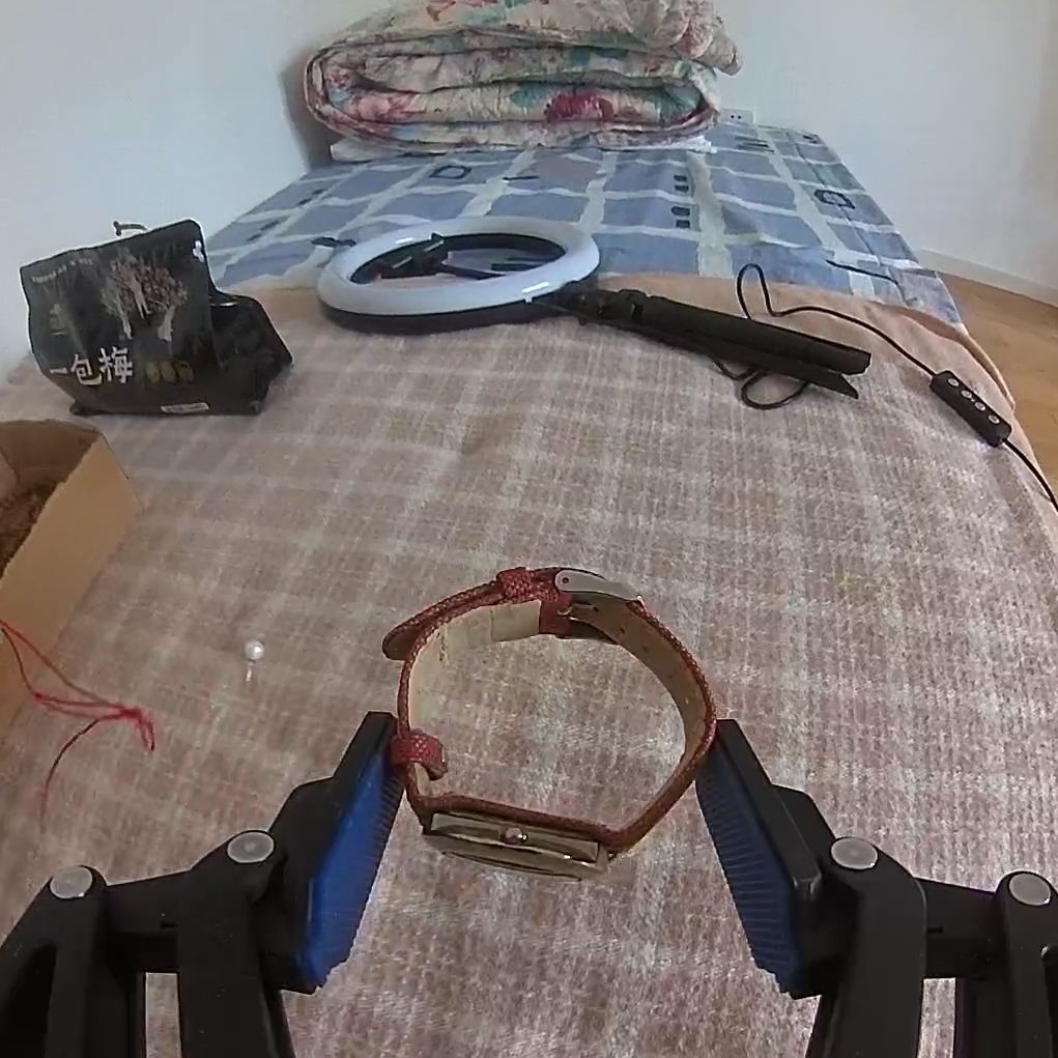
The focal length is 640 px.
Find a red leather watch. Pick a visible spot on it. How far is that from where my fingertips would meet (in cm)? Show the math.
Where the fingertips would meet: at (549, 734), depth ~ 12.9 cm
Red leather watch: at (524, 604), depth ~ 12.3 cm
Ahead = object depth - fingertip depth = 12.3 - 12.9 = -0.6 cm
Right of the fingertips ~ -0.5 cm
Down from the fingertips ~ -2.8 cm
Total distance = sqrt(ahead**2 + right**2 + down**2) = sqrt((-0.6)**2 + (-0.5)**2 + (-2.8)**2) = 2.9 cm
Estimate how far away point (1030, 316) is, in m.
1.208
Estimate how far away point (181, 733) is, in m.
0.249
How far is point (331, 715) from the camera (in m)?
0.254
